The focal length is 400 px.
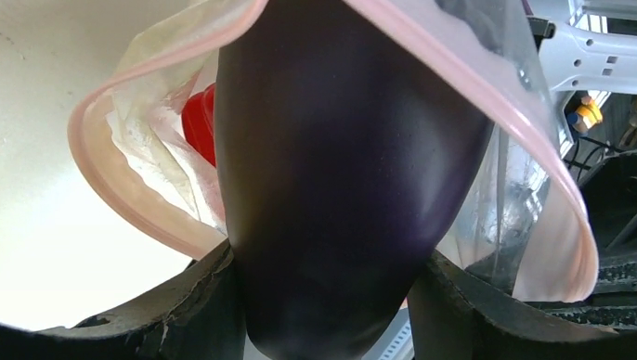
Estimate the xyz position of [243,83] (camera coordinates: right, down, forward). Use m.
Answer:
(-0.016, -0.020, 0.086)

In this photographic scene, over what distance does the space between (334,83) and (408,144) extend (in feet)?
0.064

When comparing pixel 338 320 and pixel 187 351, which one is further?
pixel 338 320

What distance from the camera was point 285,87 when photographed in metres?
0.082

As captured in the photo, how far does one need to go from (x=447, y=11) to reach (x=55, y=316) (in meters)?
0.417

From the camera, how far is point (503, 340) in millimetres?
58

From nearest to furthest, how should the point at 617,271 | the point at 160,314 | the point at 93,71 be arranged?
the point at 160,314
the point at 617,271
the point at 93,71

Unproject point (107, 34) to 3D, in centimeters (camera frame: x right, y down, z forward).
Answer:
(-15.3, -10.4, 29.7)

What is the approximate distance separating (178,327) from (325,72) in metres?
0.055

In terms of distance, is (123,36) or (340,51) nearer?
(340,51)

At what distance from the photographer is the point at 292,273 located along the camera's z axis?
3.99 inches

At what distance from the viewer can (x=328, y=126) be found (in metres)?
0.083

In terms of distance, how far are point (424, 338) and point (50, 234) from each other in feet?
1.088

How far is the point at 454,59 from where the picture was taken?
0.241 feet

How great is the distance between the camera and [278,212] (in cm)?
9.4

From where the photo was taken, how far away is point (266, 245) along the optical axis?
10.1cm

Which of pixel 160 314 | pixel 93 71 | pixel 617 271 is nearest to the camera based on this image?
pixel 160 314

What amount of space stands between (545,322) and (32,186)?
0.353 m

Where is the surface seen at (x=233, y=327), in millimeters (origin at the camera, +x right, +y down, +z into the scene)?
(-23, 41, 109)

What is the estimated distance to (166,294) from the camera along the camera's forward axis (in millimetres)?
87

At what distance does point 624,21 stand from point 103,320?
33.13 inches

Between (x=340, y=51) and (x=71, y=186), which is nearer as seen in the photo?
(x=340, y=51)

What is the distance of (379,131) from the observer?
0.082m
